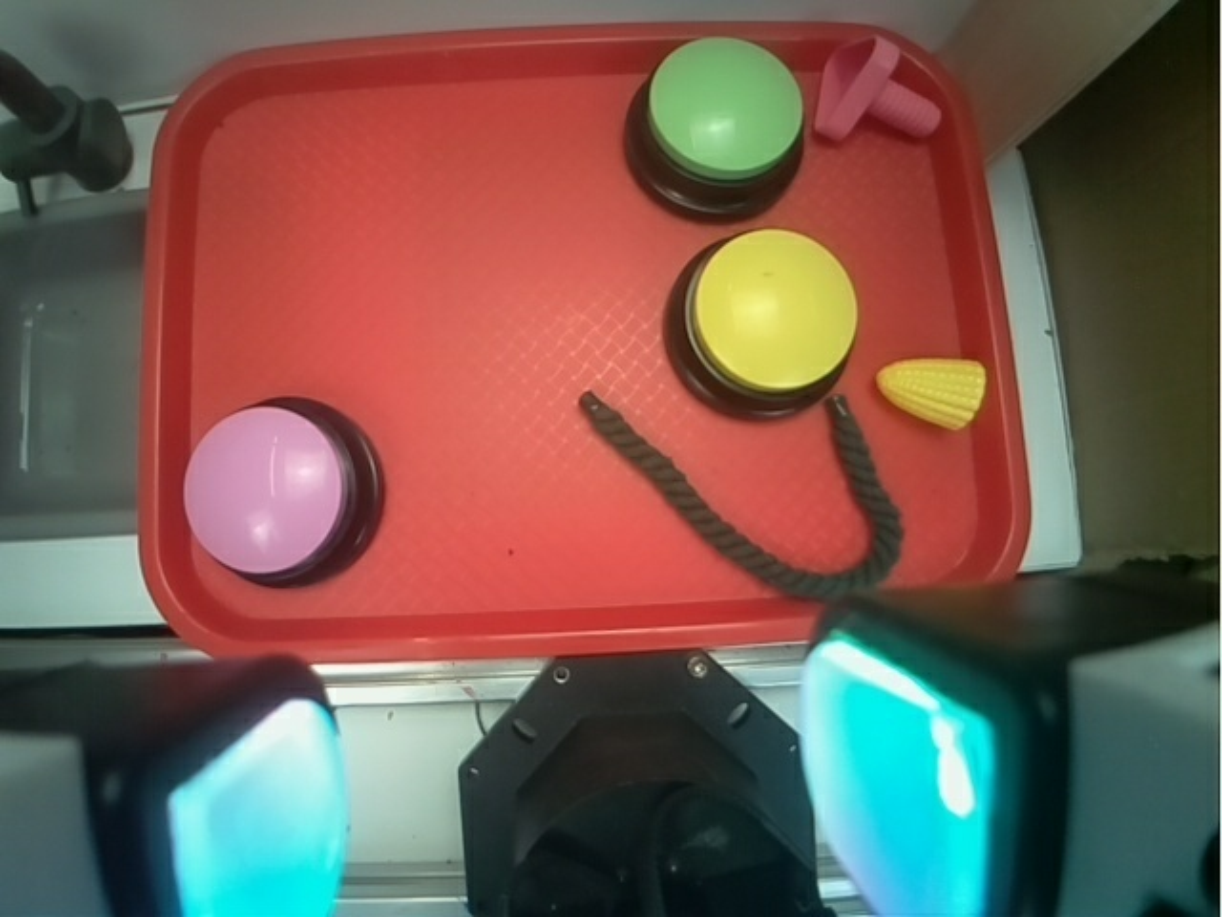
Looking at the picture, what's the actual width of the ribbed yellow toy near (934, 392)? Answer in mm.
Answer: 30 millimeters.
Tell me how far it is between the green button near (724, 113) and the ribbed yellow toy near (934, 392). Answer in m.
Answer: 0.159 meters.
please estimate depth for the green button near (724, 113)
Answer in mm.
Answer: 281 millimeters.
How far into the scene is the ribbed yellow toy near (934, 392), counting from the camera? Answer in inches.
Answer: 11.1 inches.
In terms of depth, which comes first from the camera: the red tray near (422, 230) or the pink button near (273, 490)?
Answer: The pink button.
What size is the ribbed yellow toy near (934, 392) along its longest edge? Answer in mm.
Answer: 45 millimeters.
